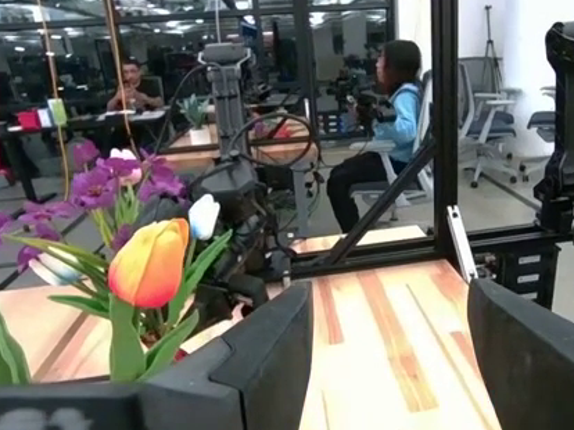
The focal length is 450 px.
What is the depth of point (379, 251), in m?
0.882
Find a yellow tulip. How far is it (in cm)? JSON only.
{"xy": [146, 272], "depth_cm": 21.4}
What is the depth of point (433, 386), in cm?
54.8
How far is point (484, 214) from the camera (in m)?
3.297
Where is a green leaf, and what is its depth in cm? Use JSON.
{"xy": [126, 354], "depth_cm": 24.1}
